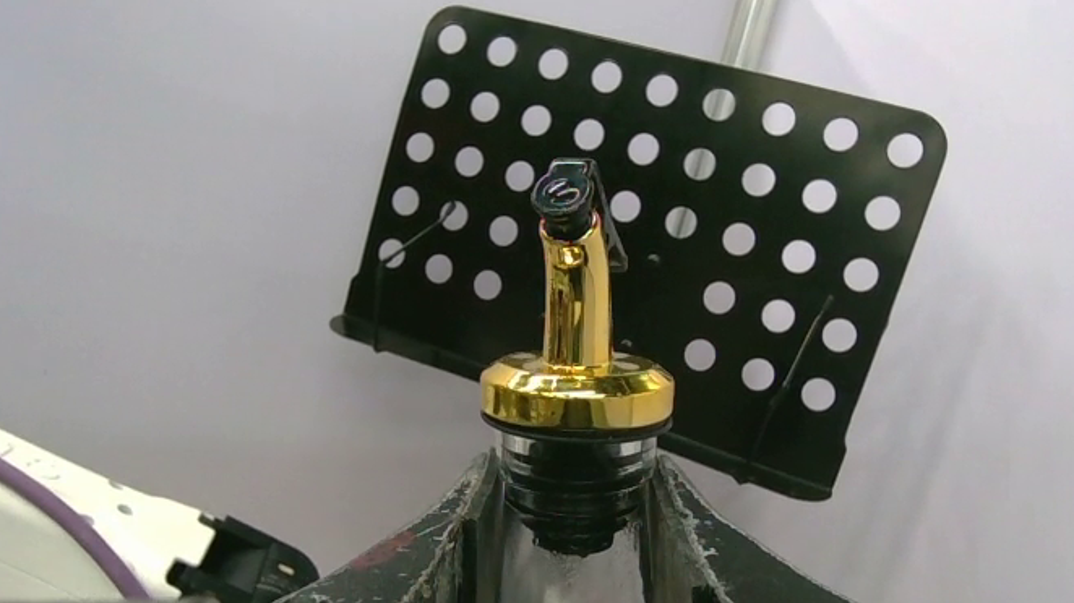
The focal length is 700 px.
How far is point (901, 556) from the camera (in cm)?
58.2
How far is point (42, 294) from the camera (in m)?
0.557
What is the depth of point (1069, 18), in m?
0.522
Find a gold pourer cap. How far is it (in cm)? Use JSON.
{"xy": [571, 389], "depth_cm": 12.0}
